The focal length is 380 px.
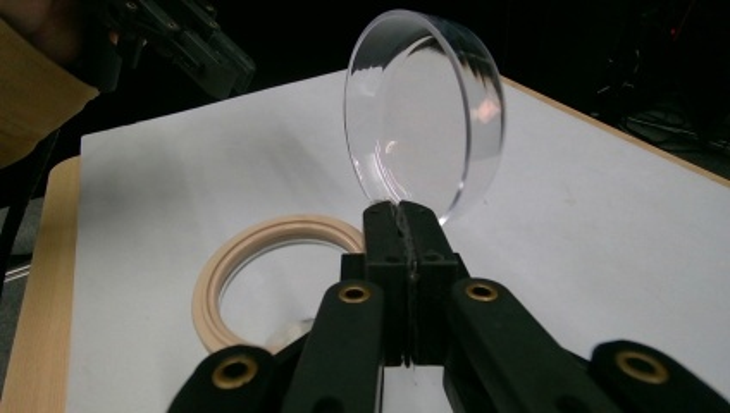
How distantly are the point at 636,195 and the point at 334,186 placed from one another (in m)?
0.261

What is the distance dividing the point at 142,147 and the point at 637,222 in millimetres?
483

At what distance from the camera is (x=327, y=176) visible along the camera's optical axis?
35.7 centimetres

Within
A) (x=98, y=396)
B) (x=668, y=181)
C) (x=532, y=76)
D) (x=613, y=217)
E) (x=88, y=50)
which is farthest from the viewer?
(x=532, y=76)

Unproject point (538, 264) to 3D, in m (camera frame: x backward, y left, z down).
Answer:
(-0.268, -0.125, 0.042)

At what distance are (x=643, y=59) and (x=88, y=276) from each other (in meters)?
1.899

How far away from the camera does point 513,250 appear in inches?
11.00

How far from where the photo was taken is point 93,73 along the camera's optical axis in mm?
280

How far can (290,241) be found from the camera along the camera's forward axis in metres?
0.184

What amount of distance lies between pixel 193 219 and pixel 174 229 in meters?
0.017

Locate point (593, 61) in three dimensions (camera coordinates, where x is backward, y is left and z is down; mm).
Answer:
(-1426, -878, -558)

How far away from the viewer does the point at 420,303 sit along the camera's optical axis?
0.076m

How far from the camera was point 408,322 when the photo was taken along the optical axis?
3.06 inches

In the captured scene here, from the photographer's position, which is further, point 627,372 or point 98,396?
point 98,396

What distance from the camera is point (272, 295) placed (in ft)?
0.853

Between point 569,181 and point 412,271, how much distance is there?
12.29 inches

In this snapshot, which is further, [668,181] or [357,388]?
[668,181]

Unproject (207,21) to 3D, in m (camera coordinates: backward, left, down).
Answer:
(-0.258, 0.109, -0.128)

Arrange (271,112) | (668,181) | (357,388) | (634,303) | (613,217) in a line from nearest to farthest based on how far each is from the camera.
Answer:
(357,388), (634,303), (613,217), (668,181), (271,112)

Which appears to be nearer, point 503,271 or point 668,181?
point 503,271

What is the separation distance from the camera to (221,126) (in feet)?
1.432

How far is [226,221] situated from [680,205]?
0.379m

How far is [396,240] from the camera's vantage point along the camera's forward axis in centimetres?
8.8
